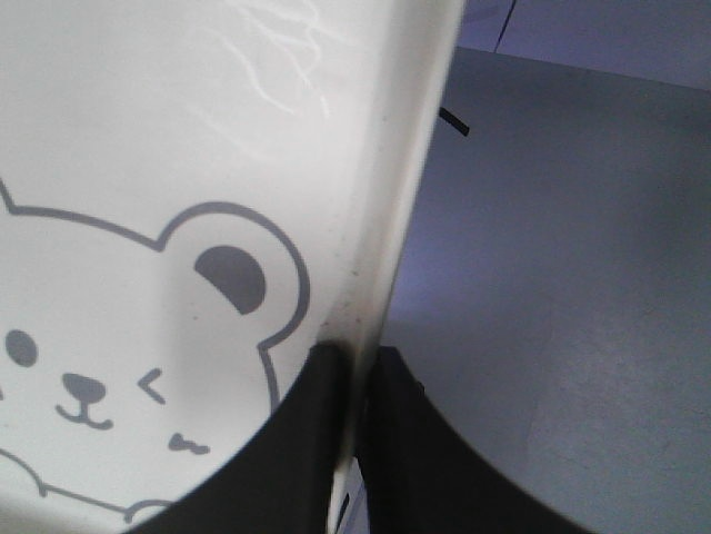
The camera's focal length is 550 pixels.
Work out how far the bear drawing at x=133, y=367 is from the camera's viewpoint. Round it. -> 13 centimetres
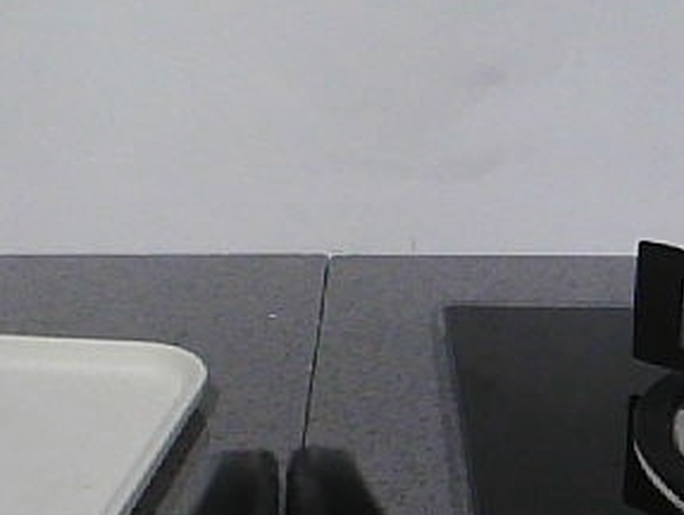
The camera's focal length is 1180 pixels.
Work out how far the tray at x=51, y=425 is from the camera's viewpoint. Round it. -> 47 centimetres
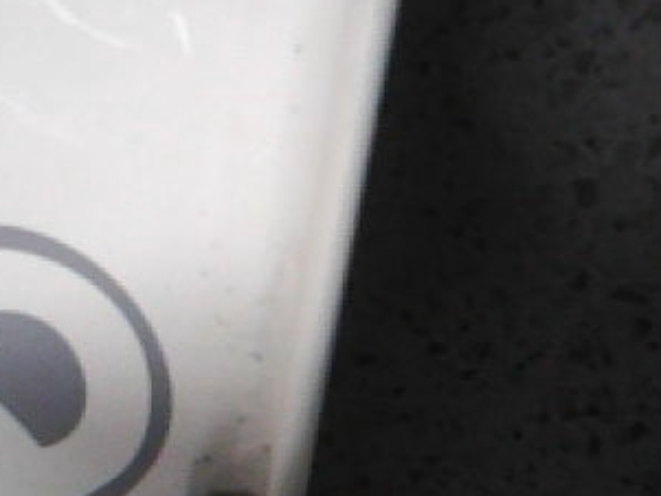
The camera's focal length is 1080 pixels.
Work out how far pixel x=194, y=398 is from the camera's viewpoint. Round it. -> 13 centimetres
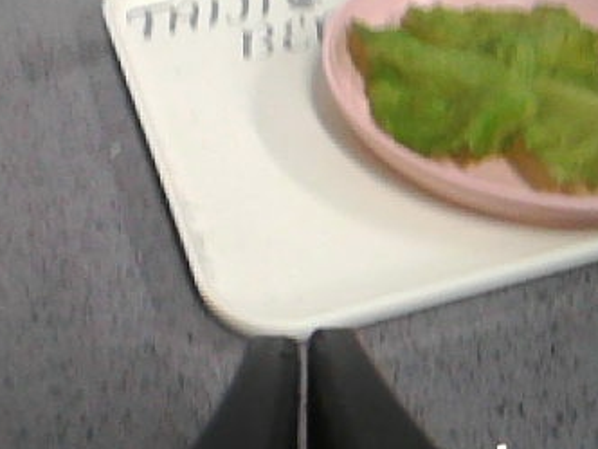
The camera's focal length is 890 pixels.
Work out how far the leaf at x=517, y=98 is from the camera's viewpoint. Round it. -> 37 centimetres
